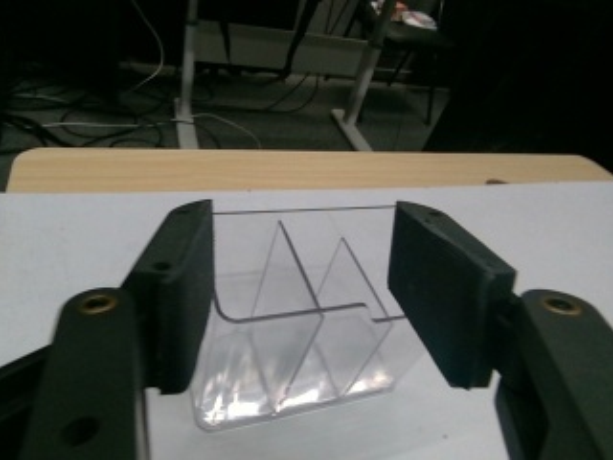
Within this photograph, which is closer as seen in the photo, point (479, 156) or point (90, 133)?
point (479, 156)

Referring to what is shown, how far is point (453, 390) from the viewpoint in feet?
0.880

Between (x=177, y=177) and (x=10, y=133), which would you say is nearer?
(x=177, y=177)

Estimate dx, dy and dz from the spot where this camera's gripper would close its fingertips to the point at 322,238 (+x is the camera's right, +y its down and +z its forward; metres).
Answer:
(0.007, -0.002, 0.122)

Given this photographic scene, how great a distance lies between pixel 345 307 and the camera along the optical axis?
0.556 ft

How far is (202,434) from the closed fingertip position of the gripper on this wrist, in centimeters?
15.2

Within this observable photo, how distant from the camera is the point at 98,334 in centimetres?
6.2

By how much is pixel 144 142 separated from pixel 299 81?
3.239 ft

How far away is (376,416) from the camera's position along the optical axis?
0.799 feet

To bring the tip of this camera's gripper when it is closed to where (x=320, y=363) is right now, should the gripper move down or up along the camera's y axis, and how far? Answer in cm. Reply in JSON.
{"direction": "down", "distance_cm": 5.6}

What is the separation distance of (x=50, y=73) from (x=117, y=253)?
67.75 inches

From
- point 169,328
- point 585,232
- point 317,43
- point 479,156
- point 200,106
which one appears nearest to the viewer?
point 169,328

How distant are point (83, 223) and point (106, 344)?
27.8 centimetres

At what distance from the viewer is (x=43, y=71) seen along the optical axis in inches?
63.26

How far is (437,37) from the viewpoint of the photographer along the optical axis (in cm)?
187.8

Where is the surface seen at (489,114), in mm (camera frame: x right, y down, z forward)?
(568, -362, 1337)

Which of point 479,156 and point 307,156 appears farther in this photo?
point 479,156

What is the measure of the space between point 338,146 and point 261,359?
5.416 feet

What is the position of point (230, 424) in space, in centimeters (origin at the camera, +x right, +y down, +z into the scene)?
(-4.0, 10.3, 21.7)

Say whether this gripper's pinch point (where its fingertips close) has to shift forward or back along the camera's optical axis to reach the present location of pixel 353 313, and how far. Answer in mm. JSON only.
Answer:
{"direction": "forward", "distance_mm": 61}

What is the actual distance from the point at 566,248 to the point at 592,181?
26.0 centimetres

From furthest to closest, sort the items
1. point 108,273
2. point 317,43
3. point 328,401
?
point 317,43 > point 108,273 > point 328,401

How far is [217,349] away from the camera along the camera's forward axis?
0.162 meters

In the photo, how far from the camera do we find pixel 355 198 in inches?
16.33

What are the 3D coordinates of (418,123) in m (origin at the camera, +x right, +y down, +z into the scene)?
(0.554, -0.530, 2.113)

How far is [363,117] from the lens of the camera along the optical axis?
6.569 ft

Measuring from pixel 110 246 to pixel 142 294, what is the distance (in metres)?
0.246
